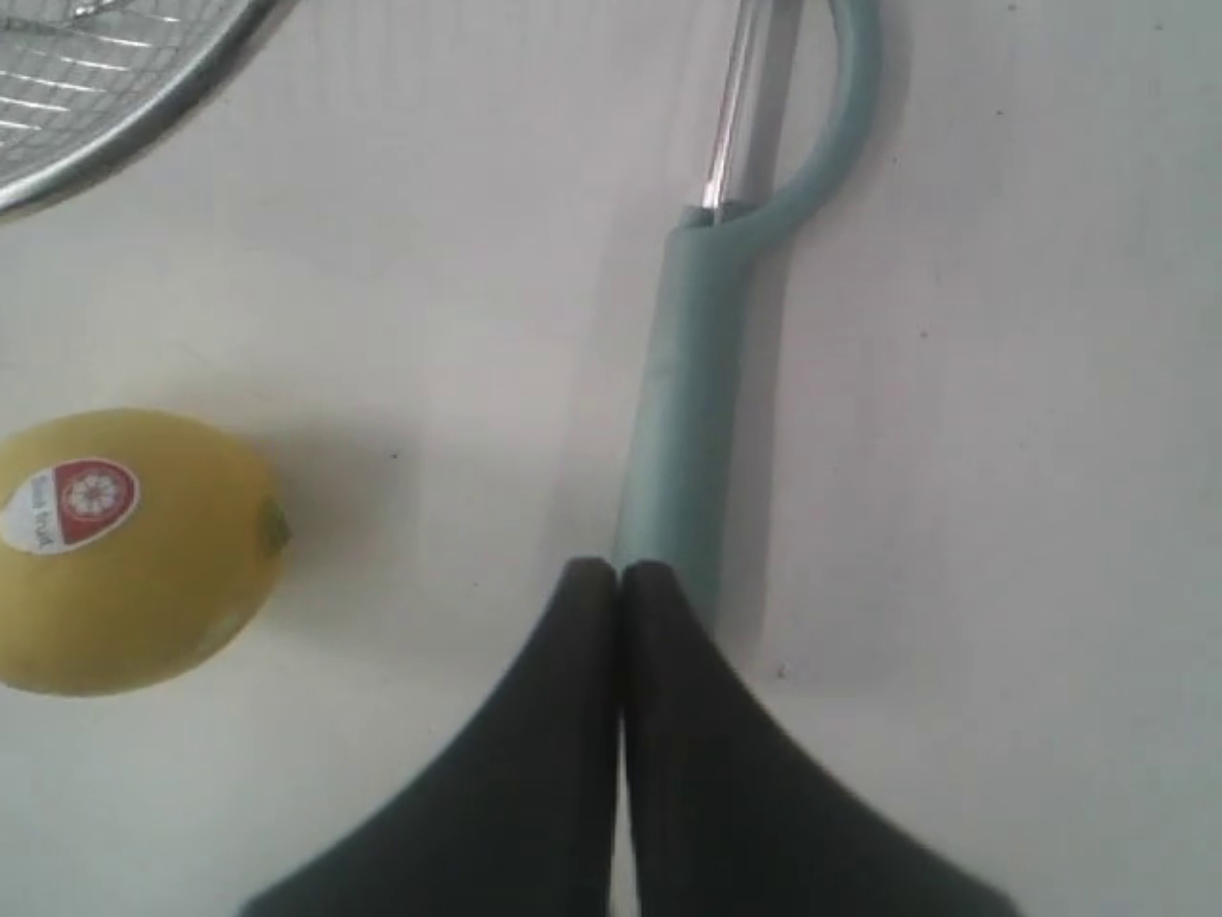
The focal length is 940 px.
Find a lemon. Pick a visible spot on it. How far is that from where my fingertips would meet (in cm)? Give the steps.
Where the fingertips would meet: pixel (620, 682), depth ≈ 12.0 cm
Lemon: pixel (142, 520), depth ≈ 16.7 cm
Forward = object depth - fingertip depth = 16.7 - 12.0 = 4.7 cm
Right of the fingertips ≈ -8.4 cm
Down from the fingertips ≈ -1.6 cm
Total distance = √(forward² + right² + down²) = √(4.7² + (-8.4)² + (-1.6)²) = 9.8 cm
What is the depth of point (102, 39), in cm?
19.7
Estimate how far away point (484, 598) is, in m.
0.214
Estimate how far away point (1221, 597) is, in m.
0.196
